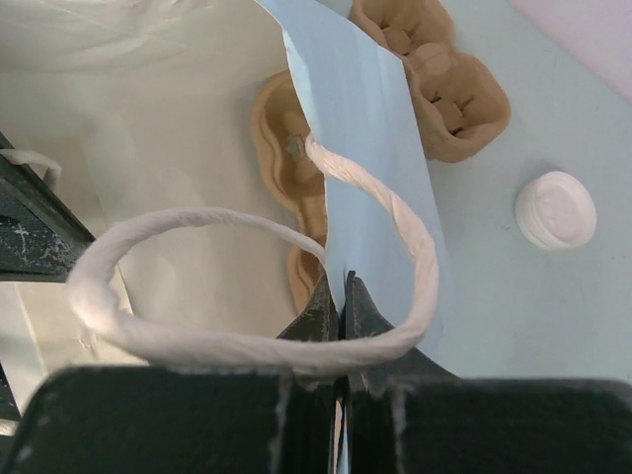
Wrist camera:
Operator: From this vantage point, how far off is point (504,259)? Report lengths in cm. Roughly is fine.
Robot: Approximately 49 cm.
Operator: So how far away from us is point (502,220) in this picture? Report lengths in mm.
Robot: That's 506 mm.
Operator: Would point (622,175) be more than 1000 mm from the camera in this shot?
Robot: no
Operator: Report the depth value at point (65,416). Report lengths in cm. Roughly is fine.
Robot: I'd say 3 cm.
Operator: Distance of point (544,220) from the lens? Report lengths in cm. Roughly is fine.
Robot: 47 cm.
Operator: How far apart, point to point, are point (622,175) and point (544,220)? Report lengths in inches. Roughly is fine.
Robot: approx 8 in
